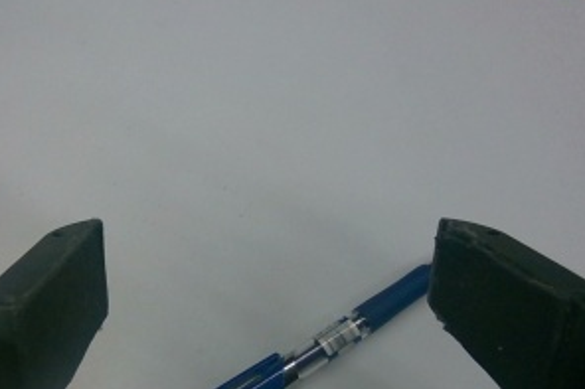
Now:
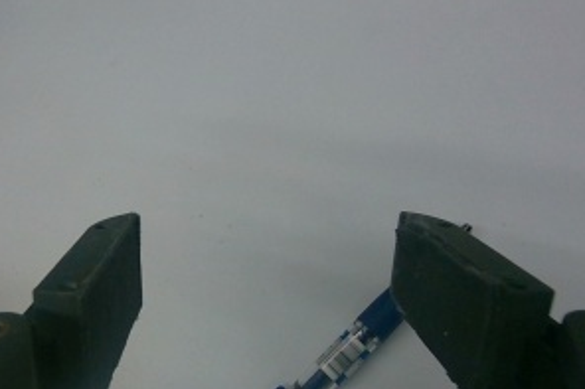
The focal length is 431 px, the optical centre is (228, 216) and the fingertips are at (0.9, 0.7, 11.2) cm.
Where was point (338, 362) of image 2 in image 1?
[336, 342]
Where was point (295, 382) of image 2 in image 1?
[292, 351]
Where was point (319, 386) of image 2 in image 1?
[314, 357]
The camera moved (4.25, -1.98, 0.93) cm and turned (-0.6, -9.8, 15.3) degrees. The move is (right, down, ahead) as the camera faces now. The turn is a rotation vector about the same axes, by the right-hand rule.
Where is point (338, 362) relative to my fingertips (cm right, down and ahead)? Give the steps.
Match in image 1: (336, 342)
Lens distortion: small
Corrected for the turn = (336, 342) rotated by (0.6, 9.8, -15.3) degrees = (449, 300)
Disparity in x = 449 − 338 = 111 px
Pixels from centre = 449 − 228 = 221 px
Depth = (focal length × move right − pixels from centre × move ahead) / disparity = (431 × 4.25 − 221 × 0.93) / 111 = (1831.75 − 205.53) / 111 = 1626.22 / 111 = 14.7 cm
Right of the camera = (x − centre x) × depth / focal length = (338 − 228) × 14.7 / 431 = 3.8 cm
Down from the camera = (y − centre y) × depth / focal length = (362 − 216) × 14.7 / 431 = 5.0 cm
Offset = (right, down, depth) − fingertips = (3.8, 5.0, 14.7) − (0.9, 0.7, 11.2) = (2.9, 4.3, 3.5) cm
Between the fingers? no
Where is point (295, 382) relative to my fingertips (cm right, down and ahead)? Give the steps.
Match in image 1: (292, 351)
Lens distortion: small
Corrected for the turn = (292, 351) rotated by (0.6, 9.8, -15.3) degrees = (404, 320)
Disparity in x = 404 − 295 = 109 px
Pixels from centre = 404 − 228 = 176 px
Depth = (focal length × move right − pixels from centre × move ahead) / disparity = (431 × 4.25 − 176 × 0.93) / 109 = (1831.75 − 163.68) / 109 = 1668.07 / 109 = 15.3 cm
Right of the camera = (x − centre x) × depth / focal length = (295 − 228) × 15.3 / 431 = 2.4 cm
Down from the camera = (y − centre y) × depth / focal length = (382 − 216) × 15.3 / 431 = 5.9 cm
Offset = (right, down, depth) − fingertips = (2.4, 5.9, 15.3) − (0.9, 0.7, 11.2) = (1.5, 5.2, 4.1) cm
Between the fingers? no
